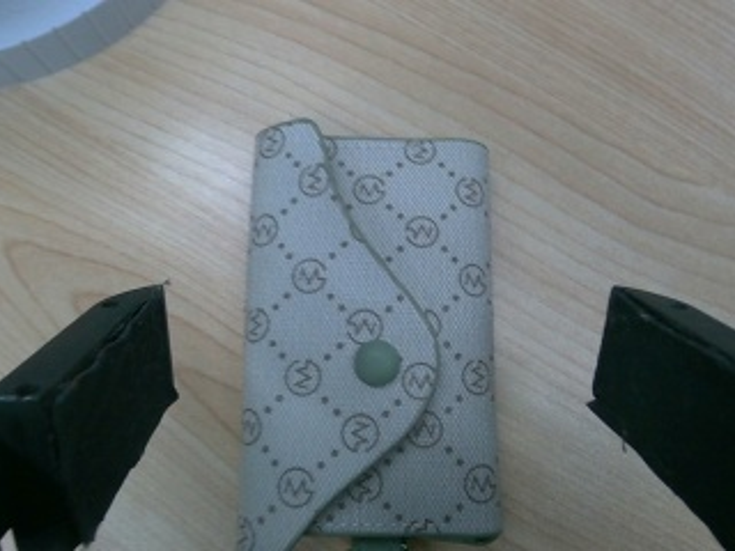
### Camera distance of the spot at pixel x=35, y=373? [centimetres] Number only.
6.2

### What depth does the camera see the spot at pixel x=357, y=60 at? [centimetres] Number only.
16.0

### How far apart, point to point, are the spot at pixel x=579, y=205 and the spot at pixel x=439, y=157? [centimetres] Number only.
4.7

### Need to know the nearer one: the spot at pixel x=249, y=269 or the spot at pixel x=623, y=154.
spot at pixel x=249, y=269

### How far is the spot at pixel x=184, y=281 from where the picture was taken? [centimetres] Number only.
14.5

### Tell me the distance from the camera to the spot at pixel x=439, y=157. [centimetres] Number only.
13.7

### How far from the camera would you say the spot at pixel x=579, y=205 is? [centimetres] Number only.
15.2

